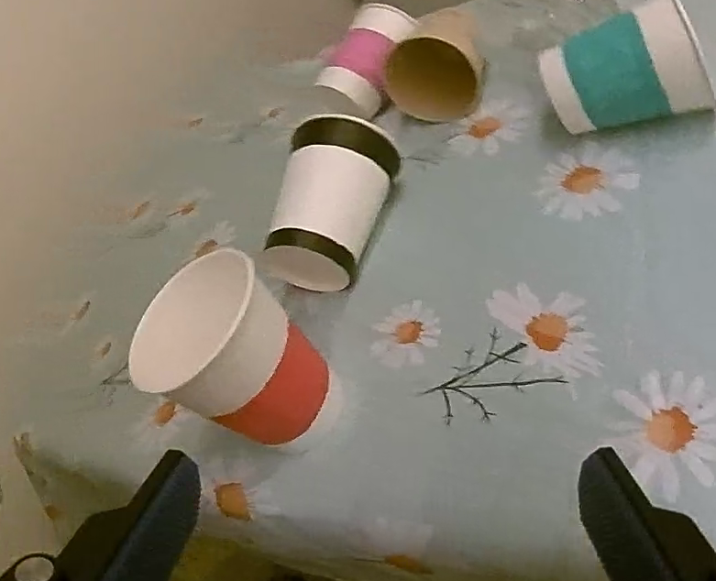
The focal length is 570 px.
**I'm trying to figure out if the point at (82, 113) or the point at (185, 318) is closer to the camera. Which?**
the point at (185, 318)

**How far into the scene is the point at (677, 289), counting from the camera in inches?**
8.7 inches

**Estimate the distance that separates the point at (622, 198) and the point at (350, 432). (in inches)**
7.2 inches

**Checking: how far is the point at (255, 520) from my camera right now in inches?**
10.9 inches

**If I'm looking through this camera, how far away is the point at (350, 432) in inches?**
10.6 inches

